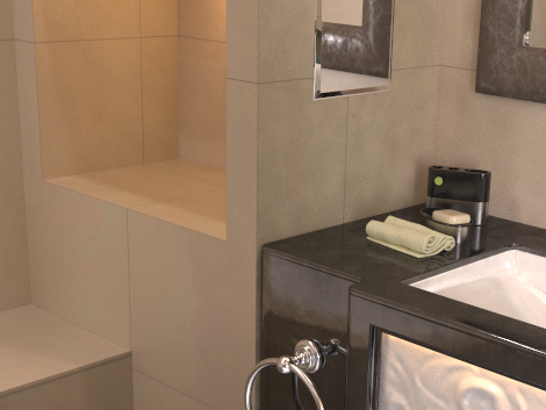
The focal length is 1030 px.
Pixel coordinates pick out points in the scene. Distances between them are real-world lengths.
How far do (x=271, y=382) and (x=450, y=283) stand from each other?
38 centimetres

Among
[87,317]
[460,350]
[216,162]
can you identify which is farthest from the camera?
[216,162]

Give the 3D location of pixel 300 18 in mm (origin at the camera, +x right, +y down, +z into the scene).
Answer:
(48, -319, 1791)

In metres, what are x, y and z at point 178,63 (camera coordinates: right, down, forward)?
(-0.22, -0.33, 2.50)

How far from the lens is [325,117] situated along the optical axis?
6.18 feet

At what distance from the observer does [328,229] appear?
1.93 m

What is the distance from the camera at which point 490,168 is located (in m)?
2.03

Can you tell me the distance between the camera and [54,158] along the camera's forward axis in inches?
91.2

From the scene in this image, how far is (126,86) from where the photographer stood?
7.91 feet

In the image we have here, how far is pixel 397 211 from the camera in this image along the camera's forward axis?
6.75 ft

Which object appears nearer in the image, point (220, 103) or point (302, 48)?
point (302, 48)

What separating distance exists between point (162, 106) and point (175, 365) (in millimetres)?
701

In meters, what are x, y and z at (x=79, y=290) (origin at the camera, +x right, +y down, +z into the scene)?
(-0.42, 0.19, 2.28)

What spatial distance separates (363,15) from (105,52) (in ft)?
2.32

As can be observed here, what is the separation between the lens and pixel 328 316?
172 centimetres

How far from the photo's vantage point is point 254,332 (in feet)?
6.13

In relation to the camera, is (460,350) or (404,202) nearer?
(460,350)

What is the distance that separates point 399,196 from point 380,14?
1.23ft

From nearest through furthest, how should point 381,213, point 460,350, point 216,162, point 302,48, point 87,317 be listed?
point 460,350 → point 302,48 → point 381,213 → point 87,317 → point 216,162

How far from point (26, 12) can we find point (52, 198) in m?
0.39

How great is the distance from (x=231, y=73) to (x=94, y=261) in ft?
2.04

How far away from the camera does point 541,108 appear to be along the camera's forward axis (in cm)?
192

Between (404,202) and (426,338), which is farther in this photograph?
(404,202)
